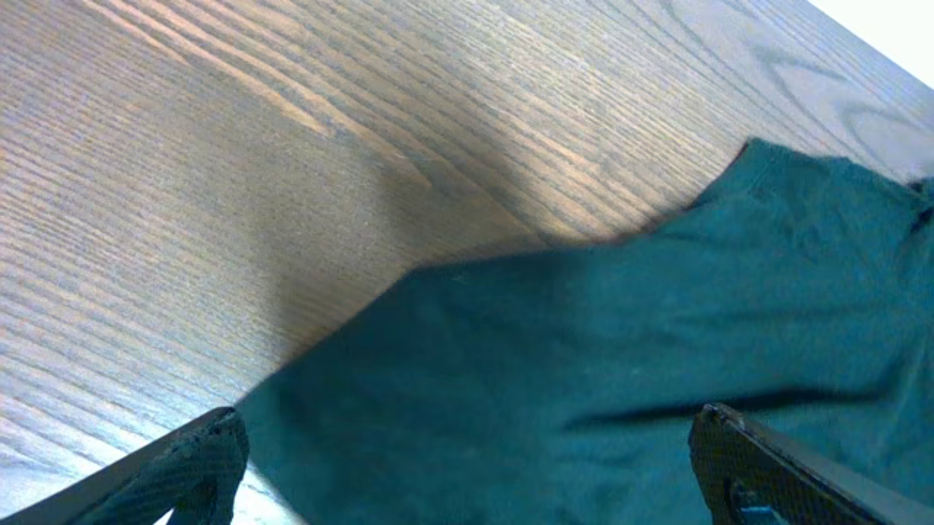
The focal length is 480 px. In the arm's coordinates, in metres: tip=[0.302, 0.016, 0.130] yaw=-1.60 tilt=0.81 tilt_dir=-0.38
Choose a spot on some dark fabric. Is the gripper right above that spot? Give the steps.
Dark fabric: pixel (491, 406)
Where the gripper would land: (366, 414)
Error right in the image ≈ 0.063 m
Error up in the image ≈ 0.005 m
Image right, in the arm's axes = (cos(yaw), sin(yaw)) = (cos(-1.60), sin(-1.60)) = (-0.029, -1.000)
Image up, in the arm's axes = (-sin(yaw), cos(yaw)) = (1.000, -0.029)
Move = error right × image right + error up × image up = 0.063 × (-0.029, -1.000) + 0.005 × (1.000, -0.029) = (0.003, -0.063) m
Goal = tip + move = (0.302, 0.016) + (0.003, -0.063) = (0.305, -0.047) m
Distance to move = √(0.003² + (-0.063)²) = 0.063 m
Lined up (within 0.02 m)? 0.063 ≥ 0.02, so no
